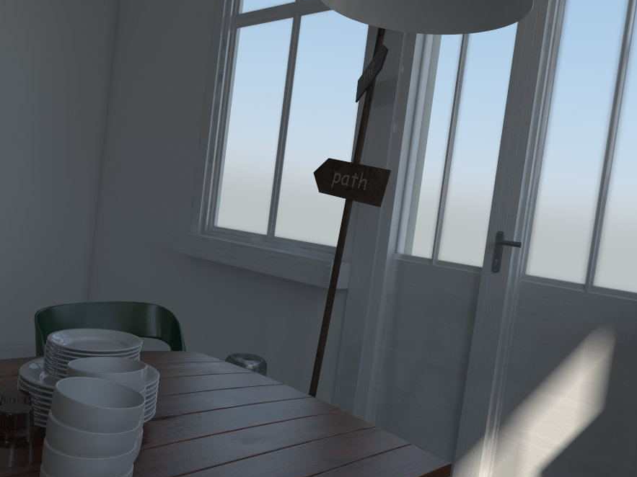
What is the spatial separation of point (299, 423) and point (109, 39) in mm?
4521

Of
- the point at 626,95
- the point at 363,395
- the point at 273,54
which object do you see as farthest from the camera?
the point at 273,54

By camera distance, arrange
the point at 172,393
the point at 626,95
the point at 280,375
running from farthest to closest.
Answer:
the point at 280,375, the point at 626,95, the point at 172,393

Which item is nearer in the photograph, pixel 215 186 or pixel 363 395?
pixel 363 395

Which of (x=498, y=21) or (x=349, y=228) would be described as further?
(x=349, y=228)

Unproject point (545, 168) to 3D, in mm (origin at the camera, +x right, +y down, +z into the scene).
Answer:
(936, -289, 2663)

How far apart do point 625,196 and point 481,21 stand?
0.87m

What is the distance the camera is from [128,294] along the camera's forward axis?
16.0 ft

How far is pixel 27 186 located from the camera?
4910mm

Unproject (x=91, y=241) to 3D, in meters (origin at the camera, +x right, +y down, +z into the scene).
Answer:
(-1.90, 0.03, 5.32)

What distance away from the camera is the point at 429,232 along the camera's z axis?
9.99 feet

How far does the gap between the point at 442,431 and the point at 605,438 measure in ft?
2.38

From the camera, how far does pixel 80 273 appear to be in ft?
17.3

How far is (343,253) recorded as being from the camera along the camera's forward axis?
3.32 meters

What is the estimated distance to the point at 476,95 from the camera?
2.92 meters

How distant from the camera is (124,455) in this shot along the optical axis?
981 mm

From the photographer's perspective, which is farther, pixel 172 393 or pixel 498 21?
pixel 498 21

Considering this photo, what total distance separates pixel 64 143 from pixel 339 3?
11.8ft

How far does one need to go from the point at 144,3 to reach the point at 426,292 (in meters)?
3.39

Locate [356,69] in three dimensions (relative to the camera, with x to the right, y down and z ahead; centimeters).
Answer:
(20, -90, 344)

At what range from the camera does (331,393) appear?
3.33 m

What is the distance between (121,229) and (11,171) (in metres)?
0.91

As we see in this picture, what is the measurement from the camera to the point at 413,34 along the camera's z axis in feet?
10.2
